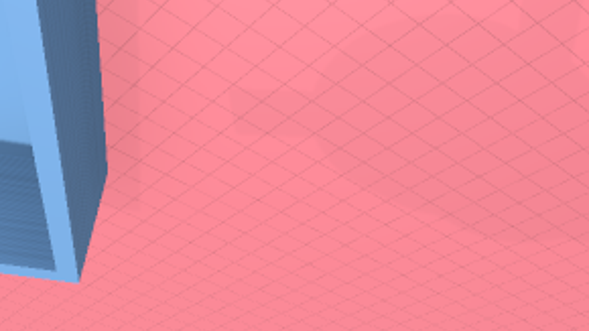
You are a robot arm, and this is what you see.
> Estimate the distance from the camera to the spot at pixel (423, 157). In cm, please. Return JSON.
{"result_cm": 26.4}
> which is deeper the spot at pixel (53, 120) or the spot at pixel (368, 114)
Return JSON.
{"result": "spot at pixel (368, 114)"}
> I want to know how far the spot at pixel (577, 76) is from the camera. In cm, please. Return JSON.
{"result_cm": 22.7}
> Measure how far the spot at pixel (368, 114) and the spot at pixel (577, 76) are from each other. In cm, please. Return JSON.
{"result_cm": 6.4}
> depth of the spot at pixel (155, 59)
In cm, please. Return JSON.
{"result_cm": 23.4}
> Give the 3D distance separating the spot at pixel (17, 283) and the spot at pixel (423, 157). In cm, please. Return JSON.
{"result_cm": 20.8}
